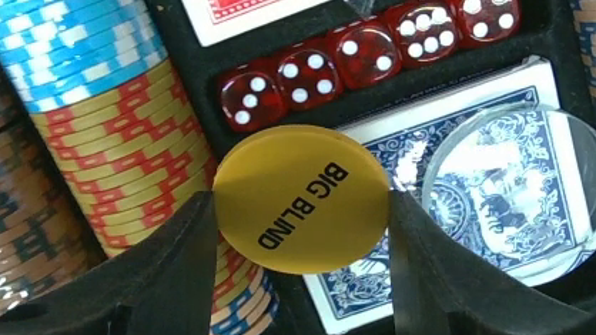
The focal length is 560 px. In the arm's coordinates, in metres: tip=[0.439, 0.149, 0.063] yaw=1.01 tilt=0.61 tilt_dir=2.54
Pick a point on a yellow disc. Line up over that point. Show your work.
Yellow disc: pixel (301, 191)
Going straight down, the gripper lands at: (306, 205)
Error right in the picture ≈ -0.002 m
Error up in the picture ≈ 0.005 m
Picture right, in the arm's axes = (cos(yaw), sin(yaw)) = (cos(1.01), sin(1.01)) = (0.532, 0.847)
Picture up, in the arm's axes = (-sin(yaw), cos(yaw)) = (-0.847, 0.532)
Move = error right × picture right + error up × picture up = -0.002 × (0.532, 0.847) + 0.005 × (-0.847, 0.532) = (-0.005, 0.001) m
New position = tip + move = (0.439, 0.149) + (-0.005, 0.001) = (0.434, 0.150) m
Distance to move = √((-0.005)² + 0.001²) = 0.005 m
Lined up before moving (within 0.02 m)? 0.005 < 0.02, so yes
